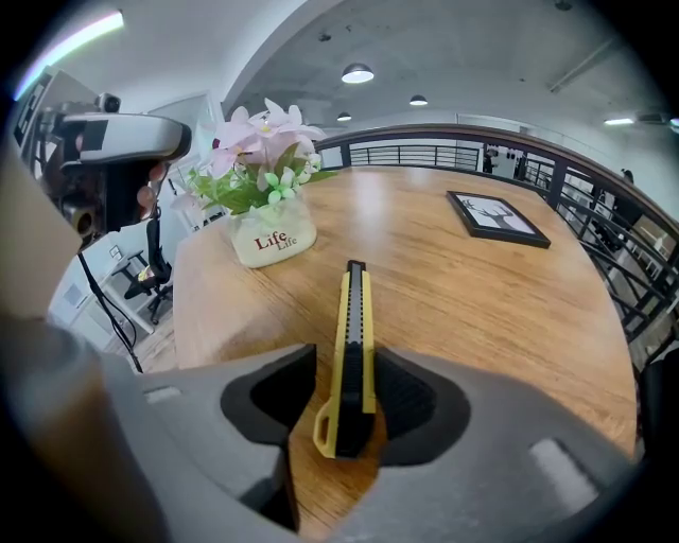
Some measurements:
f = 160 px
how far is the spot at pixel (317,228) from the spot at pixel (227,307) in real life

about 0.190m

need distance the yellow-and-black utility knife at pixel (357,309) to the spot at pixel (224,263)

about 0.251m

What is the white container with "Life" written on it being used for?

Holding flowers

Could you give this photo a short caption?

Gripper at work on a wooden tabletop

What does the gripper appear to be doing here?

Grasping or releasing a utility knife

